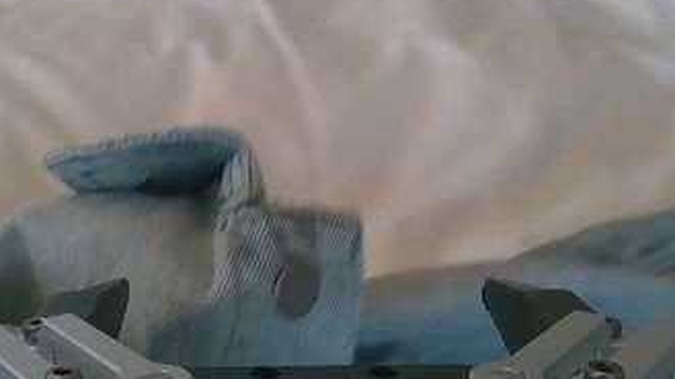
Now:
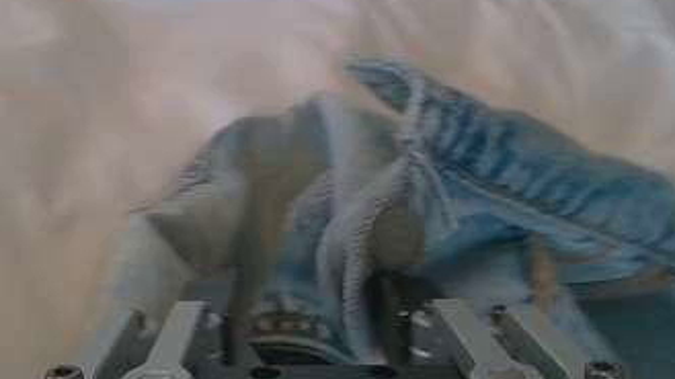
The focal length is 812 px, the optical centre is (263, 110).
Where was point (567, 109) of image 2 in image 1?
[302, 171]
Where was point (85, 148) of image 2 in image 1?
out of view
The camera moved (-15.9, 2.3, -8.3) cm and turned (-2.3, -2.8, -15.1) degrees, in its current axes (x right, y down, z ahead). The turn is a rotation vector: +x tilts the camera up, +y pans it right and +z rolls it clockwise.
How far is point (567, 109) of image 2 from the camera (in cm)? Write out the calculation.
In image 1: (302, 171)
Lens distortion: small
Without the rotation = (302, 171) rotated by (2.3, 2.8, 15.1) degrees = (328, 152)
Disparity in x = 328 - 567 = -239 px
Pixels from centre = 328 - 263 = 65 px
Depth = (focal length * move right - pixels from centre * move ahead) / disparity = (812 * (-15.9) - 65 * (-8.3)) / (-239) = (-12910.8 - (-539.5)) / (-239) = -12371.3 / (-239) = 51.8 cm
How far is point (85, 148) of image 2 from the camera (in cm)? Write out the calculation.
In image 1: out of view, so can't triangulate
Depth by eye ~ 31.1 cm
